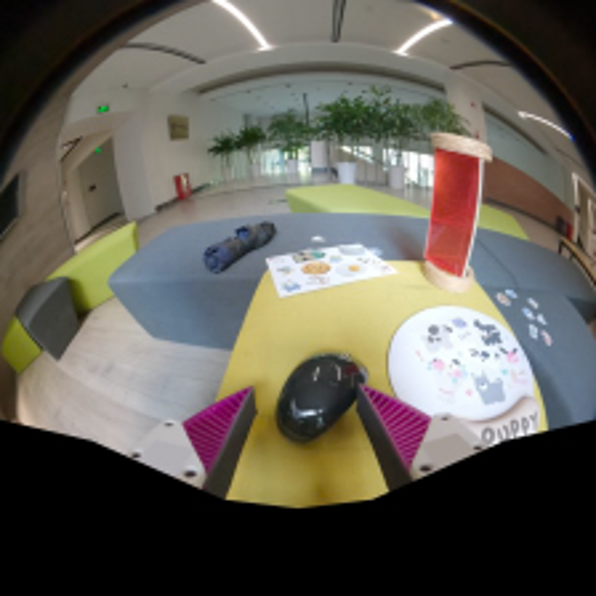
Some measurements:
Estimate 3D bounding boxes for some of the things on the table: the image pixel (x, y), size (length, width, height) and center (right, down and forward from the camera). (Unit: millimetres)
black computer mouse: [323, 387], [86, 53, 42], [18, 89, 190] mm

